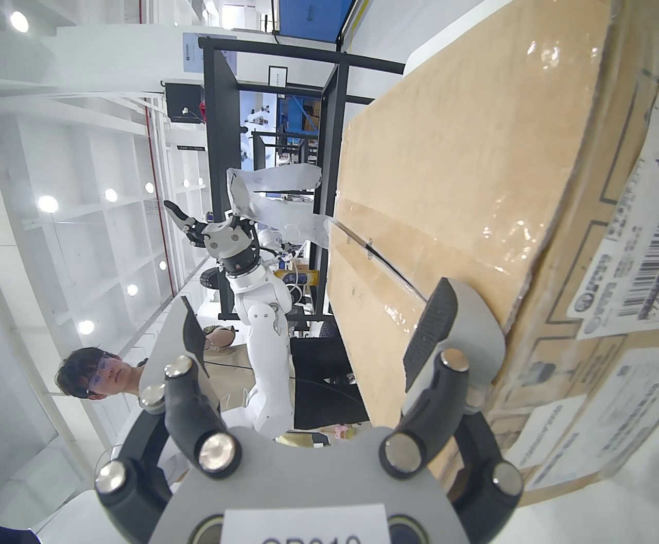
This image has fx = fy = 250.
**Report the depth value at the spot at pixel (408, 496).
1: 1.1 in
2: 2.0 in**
2

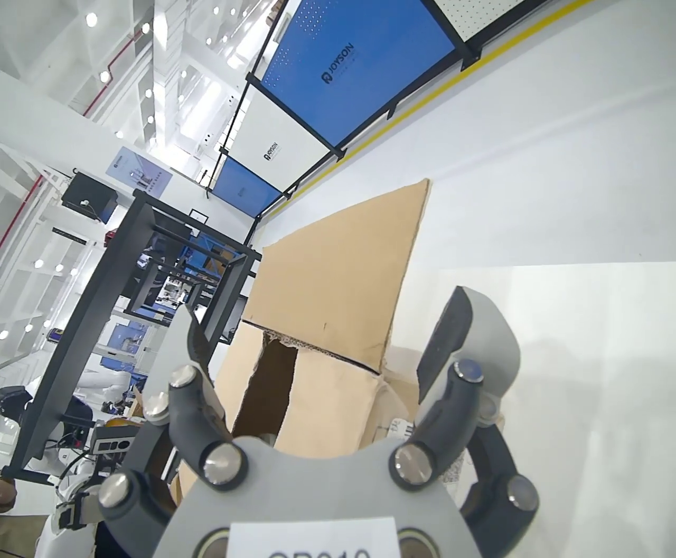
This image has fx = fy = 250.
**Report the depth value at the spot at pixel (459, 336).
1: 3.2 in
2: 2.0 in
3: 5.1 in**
1

